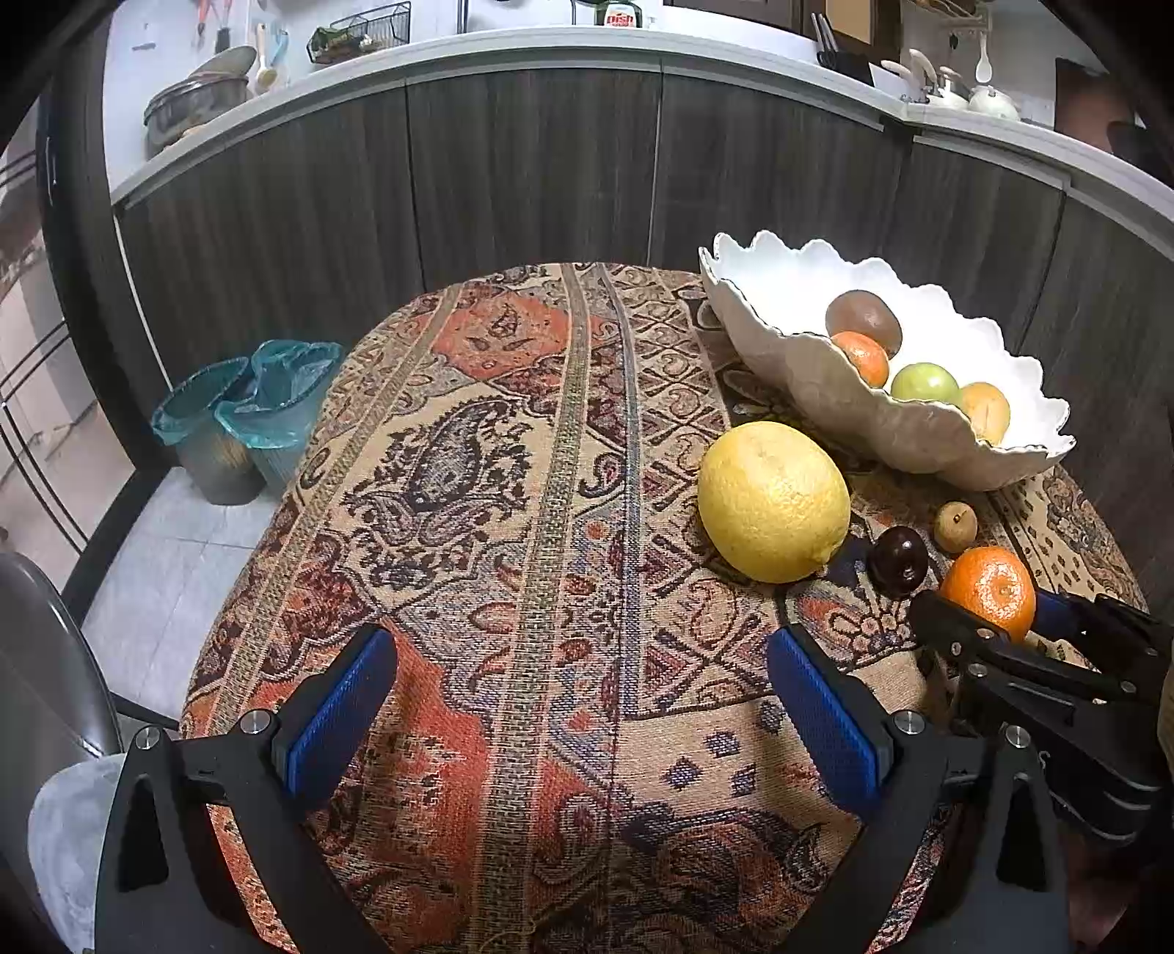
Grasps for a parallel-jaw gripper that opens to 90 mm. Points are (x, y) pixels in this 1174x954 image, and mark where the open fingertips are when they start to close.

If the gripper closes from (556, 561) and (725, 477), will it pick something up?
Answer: No

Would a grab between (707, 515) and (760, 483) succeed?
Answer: No

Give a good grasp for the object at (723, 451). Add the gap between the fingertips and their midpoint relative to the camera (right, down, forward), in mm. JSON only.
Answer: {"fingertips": [[690, 448], [817, 623]], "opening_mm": 88, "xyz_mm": [60, 9, 153]}

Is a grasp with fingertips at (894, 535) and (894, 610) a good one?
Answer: No

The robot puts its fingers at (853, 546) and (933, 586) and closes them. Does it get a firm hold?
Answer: Yes

